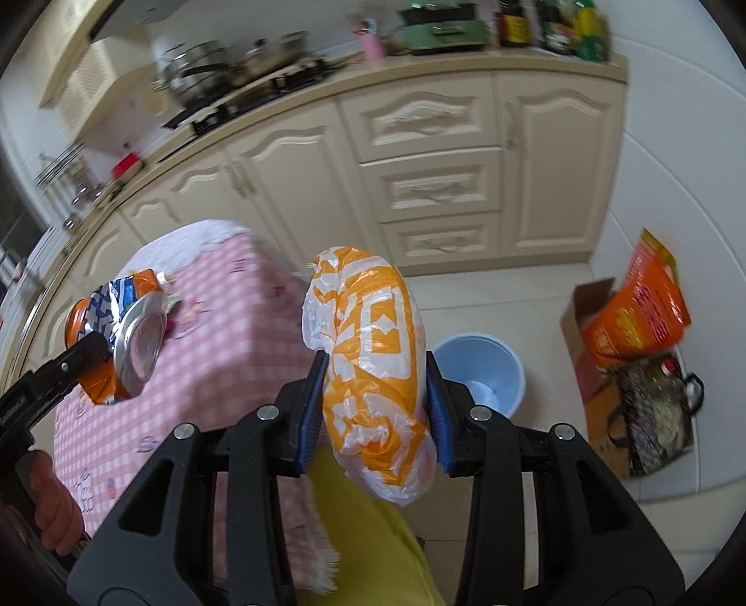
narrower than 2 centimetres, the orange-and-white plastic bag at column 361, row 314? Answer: No
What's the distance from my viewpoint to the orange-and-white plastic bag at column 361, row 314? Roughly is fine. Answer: 11 centimetres
